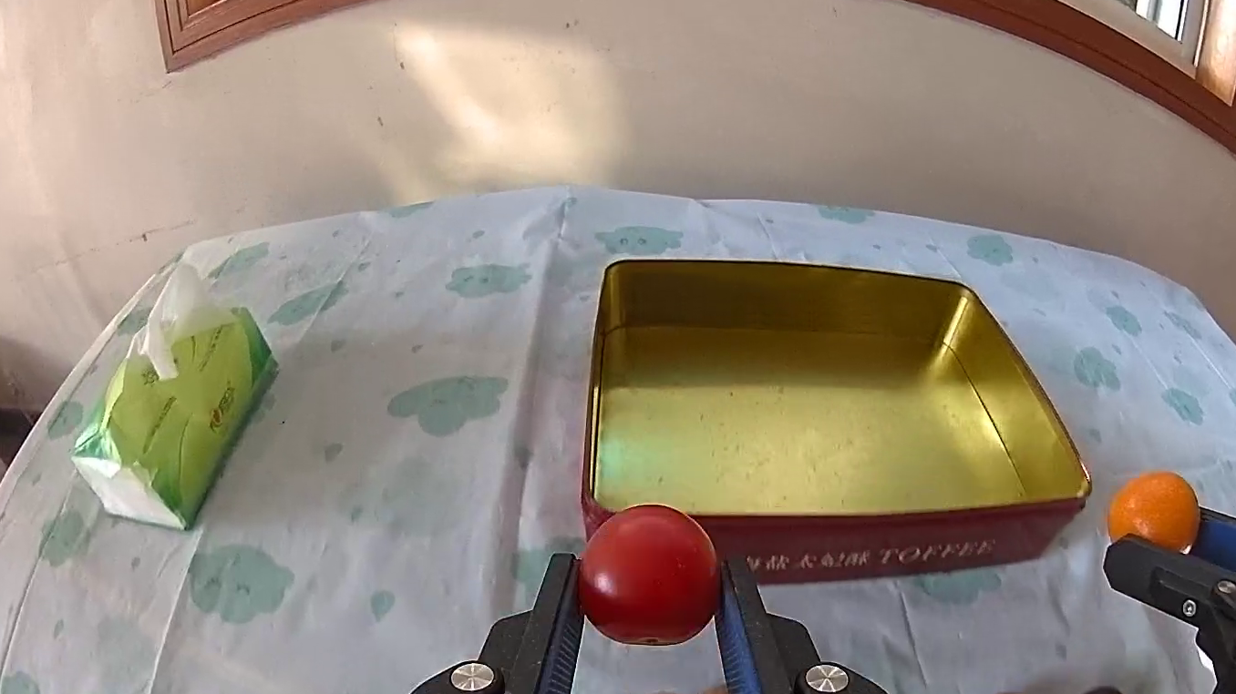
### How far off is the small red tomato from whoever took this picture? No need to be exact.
Its depth is about 11 cm.

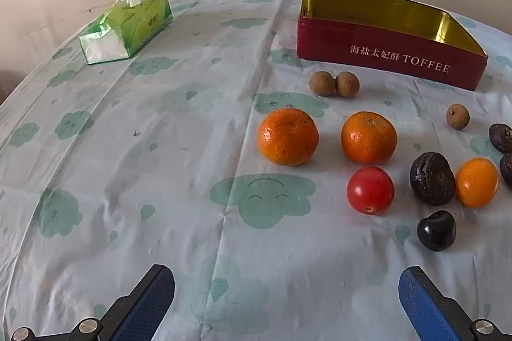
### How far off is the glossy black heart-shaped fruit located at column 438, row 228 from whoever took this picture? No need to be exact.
Its depth is about 15 cm.

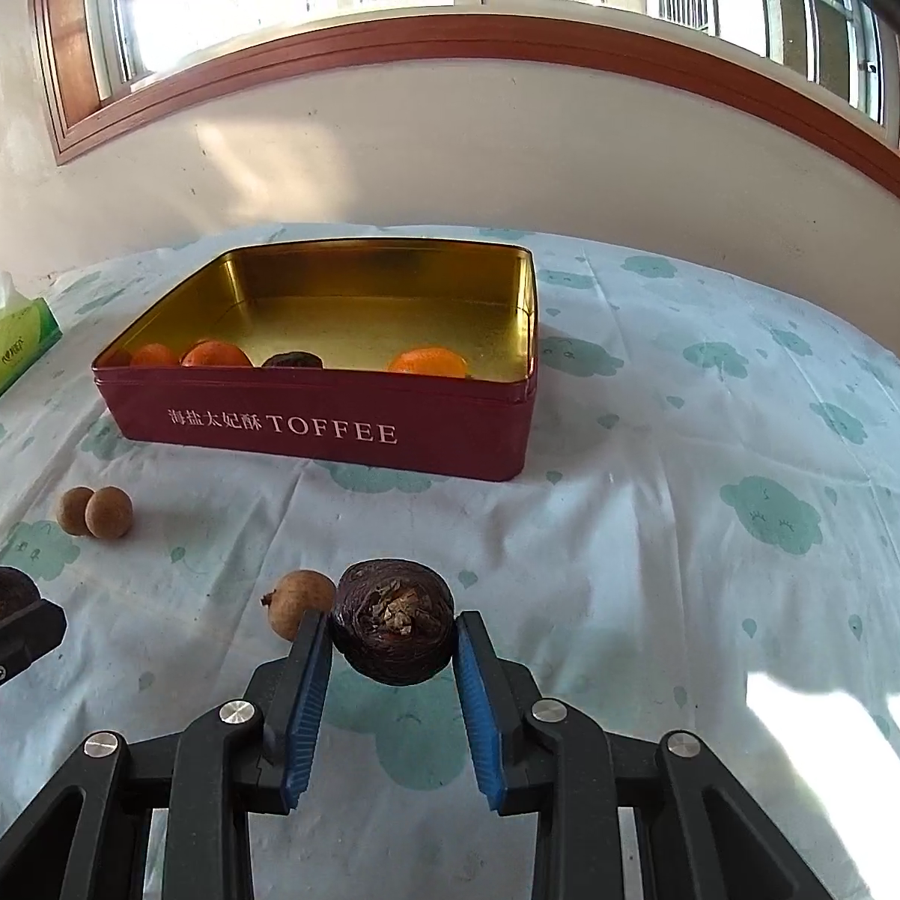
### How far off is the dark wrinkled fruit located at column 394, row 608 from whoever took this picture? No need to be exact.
Its depth is about 11 cm.

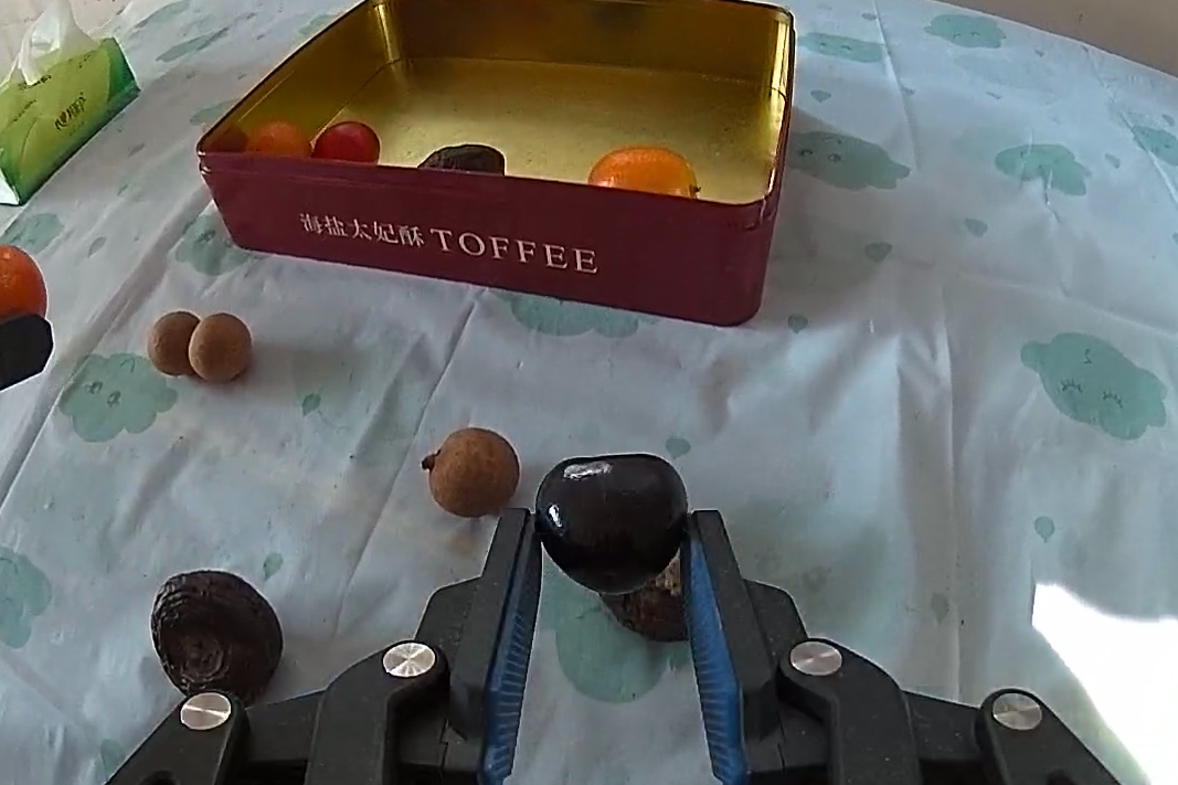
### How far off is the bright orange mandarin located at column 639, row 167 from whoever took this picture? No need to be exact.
Its depth is about 24 cm.

